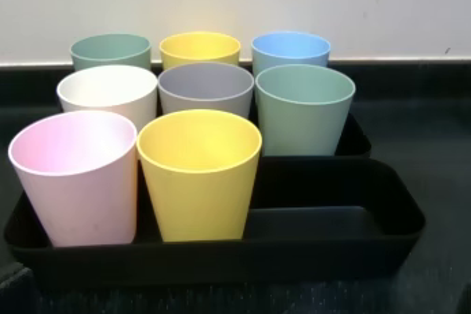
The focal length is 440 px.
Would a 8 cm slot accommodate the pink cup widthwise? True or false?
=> true
